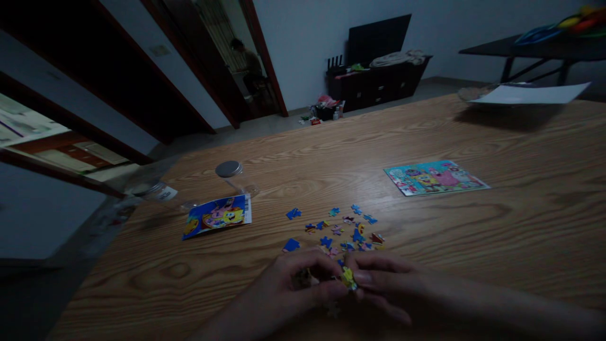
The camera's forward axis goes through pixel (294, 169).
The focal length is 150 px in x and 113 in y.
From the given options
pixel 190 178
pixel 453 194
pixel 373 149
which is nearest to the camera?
pixel 453 194

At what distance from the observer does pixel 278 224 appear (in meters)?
0.312

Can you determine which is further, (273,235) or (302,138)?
(302,138)

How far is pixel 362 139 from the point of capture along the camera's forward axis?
47.7cm

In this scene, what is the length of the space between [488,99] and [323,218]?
2.243 feet

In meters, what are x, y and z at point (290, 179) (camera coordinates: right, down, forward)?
(-0.012, 0.035, 0.404)

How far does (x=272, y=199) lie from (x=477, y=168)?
0.473 meters

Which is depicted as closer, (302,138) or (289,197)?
(289,197)

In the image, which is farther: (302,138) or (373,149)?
(302,138)

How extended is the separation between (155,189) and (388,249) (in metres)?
0.473

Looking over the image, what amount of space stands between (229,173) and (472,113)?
2.579 ft

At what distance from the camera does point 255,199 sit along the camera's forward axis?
14.76 inches

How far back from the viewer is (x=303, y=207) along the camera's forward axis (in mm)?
331

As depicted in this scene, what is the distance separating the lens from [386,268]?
0.168 m

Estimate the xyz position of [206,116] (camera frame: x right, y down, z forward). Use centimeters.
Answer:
(-131.4, -105.1, 217.0)

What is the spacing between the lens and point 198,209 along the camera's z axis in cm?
37.6

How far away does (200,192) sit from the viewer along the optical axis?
1.409 feet

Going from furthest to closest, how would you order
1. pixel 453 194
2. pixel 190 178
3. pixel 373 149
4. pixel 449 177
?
1. pixel 190 178
2. pixel 373 149
3. pixel 449 177
4. pixel 453 194

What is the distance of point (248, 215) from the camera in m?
0.340

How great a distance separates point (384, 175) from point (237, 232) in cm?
37.9

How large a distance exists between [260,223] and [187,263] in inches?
6.45

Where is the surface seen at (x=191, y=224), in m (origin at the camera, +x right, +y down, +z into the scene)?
(-0.246, 0.169, 0.346)

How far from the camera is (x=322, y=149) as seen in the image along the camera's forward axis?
19.06 inches
